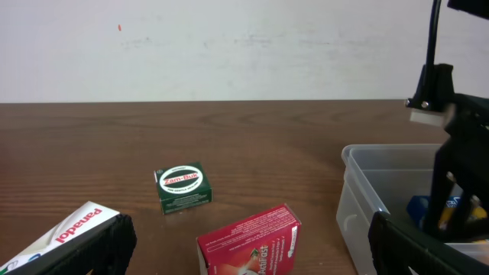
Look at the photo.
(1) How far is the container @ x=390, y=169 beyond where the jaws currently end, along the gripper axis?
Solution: 170 millimeters
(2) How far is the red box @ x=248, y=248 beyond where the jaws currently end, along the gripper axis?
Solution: 66 millimeters
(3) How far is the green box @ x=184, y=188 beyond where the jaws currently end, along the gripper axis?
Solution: 183 millimeters
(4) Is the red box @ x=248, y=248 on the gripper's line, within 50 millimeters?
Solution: no
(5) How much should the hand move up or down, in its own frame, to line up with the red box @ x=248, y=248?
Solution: 92 millimeters down
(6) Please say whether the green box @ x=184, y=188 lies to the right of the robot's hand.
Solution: no
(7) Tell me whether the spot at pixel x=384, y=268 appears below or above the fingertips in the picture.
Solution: below
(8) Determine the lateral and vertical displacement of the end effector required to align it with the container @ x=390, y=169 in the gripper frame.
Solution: 166 millimeters to the right, 86 millimeters down
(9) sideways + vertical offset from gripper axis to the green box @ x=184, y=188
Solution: 78 millimeters to the left, 123 millimeters down
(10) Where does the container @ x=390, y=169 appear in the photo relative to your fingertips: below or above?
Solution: above
